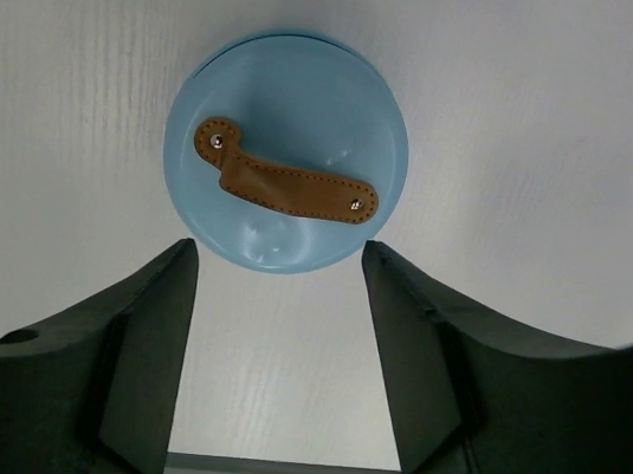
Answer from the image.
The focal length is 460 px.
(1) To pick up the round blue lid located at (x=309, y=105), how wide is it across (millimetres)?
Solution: Roughly 105 millimetres.
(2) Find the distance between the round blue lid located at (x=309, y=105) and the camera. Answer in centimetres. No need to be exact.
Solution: Roughly 18 centimetres.
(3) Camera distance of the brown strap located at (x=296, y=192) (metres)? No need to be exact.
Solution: Roughly 0.18 metres.
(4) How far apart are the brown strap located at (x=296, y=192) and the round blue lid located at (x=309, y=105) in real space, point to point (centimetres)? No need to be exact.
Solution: Roughly 3 centimetres.
